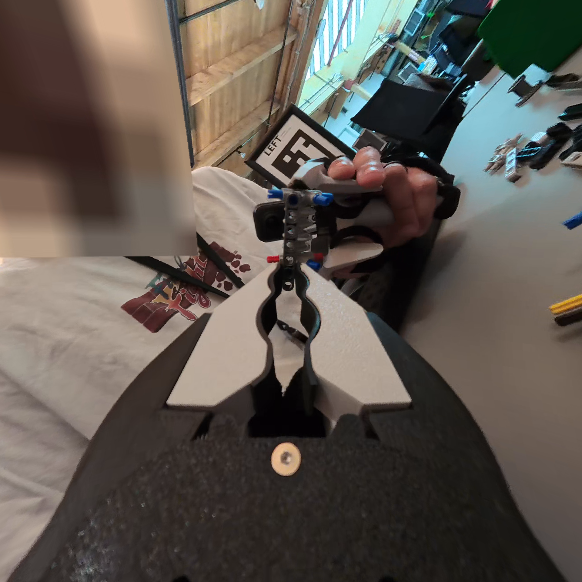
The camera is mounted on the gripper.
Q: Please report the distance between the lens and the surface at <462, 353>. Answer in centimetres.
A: 15.4
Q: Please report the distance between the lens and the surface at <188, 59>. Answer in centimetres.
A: 314.3
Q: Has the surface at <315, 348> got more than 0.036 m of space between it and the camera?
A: yep
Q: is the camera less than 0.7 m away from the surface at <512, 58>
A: yep
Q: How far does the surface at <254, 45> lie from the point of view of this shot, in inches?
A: 151.5
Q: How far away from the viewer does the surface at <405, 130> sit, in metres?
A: 1.141
